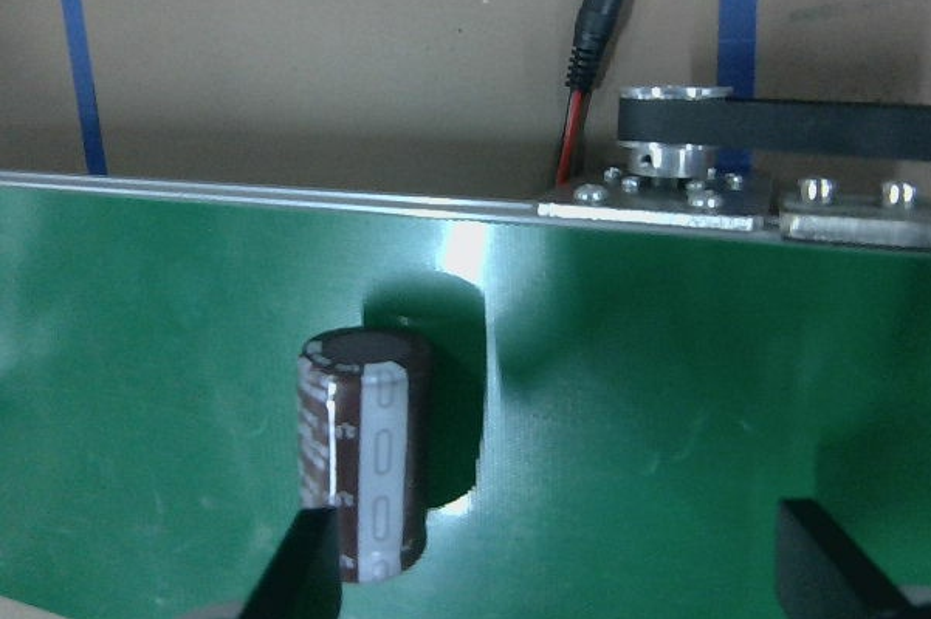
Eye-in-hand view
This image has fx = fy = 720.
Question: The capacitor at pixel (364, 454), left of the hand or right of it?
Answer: With the gripper as reference, the capacitor at pixel (364, 454) sits to the left.

